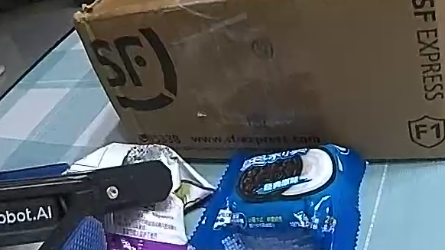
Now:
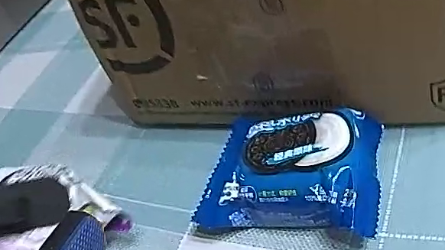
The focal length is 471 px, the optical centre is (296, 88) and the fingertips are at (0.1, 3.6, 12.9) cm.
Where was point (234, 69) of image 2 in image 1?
[230, 108]
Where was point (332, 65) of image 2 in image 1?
[318, 105]
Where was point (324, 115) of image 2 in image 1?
[311, 151]
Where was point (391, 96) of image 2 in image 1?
[373, 133]
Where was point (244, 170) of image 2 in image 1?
[236, 198]
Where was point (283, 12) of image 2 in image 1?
[273, 57]
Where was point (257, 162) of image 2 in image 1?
[248, 192]
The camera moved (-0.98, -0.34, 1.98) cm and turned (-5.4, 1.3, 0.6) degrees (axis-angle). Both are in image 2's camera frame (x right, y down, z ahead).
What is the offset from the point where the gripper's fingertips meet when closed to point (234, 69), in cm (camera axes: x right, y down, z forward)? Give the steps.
Same point in image 1: (230, 108)
Lens distortion: small
With the camera's turn undone = (230, 108) rotated by (5.4, -1.3, -0.6) degrees = (219, 64)
Disparity in x = 219 - 234 = -15 px
Pixels from centre = 219 - 296 = -77 px
Depth = (focal length · move right - pixels from centre · move ahead) / disparity = (471 · (-0.98) - (-77) · 1.98) / (-15) = (-461.58 - (-152.46)) / (-15) = -309.12 / (-15) = 20.6 cm
Right of the camera = (x - centre x) · depth / focal length = (234 - 296) · 20.6 / 471 = -2.7 cm
Down from the camera = (y - centre y) · depth / focal length = (69 - 88) · 20.6 / 471 = -0.8 cm
From the fingertips = (right, down, depth) - fingertips = (-2.7, -0.8, 20.6) - (0.1, 3.6, 12.9) = (-2.8, -4.4, 7.7) cm
Between the fingers? no
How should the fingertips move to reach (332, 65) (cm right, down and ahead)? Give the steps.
Same point in image 1: (318, 105)
Lens distortion: small
With the camera's turn undone = (318, 105) rotated by (5.4, -1.3, -0.6) degrees = (307, 60)
Disparity in x = 307 - 332 = -25 px
Pixels from centre = 307 - 296 = 11 px
Depth = (focal length · move right - pixels from centre · move ahead) / disparity = (471 · (-0.98) - 11 · 1.98) / (-25) = (-461.58 - 21.78) / (-25) = -483.36 / (-25) = 19.3 cm
Right of the camera = (x - centre x) · depth / focal length = (332 - 296) · 19.3 / 471 = 1.5 cm
Down from the camera = (y - centre y) · depth / focal length = (65 - 88) · 19.3 / 471 = -0.9 cm
From the fingertips = (right, down, depth) - fingertips = (1.5, -0.9, 19.3) - (0.1, 3.6, 12.9) = (1.4, -4.5, 6.4) cm
Between the fingers? no
